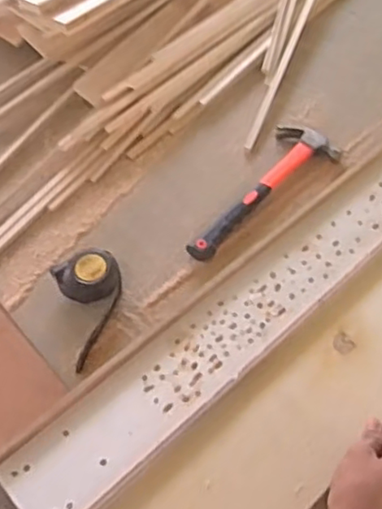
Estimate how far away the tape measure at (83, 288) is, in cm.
69.9
